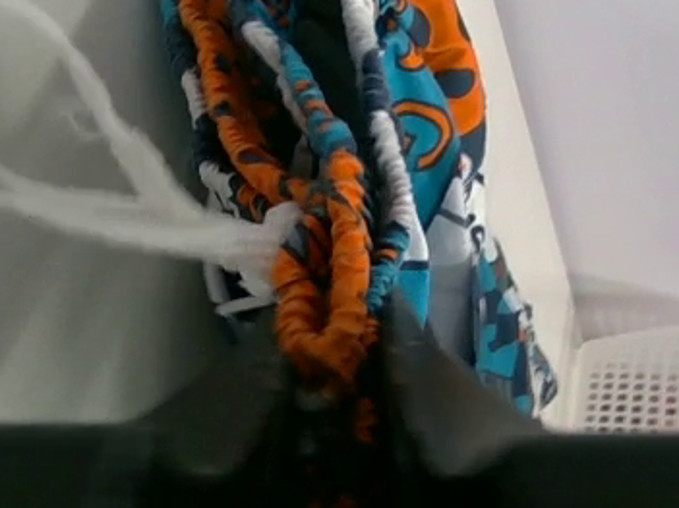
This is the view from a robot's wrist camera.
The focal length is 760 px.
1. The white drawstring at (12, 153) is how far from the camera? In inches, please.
5.3
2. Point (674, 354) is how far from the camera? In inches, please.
26.9
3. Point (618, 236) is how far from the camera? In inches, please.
23.4
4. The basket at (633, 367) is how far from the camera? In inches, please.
27.5
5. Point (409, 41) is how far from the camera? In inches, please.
6.5
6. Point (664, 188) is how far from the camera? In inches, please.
20.5
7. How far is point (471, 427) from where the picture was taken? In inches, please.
3.3
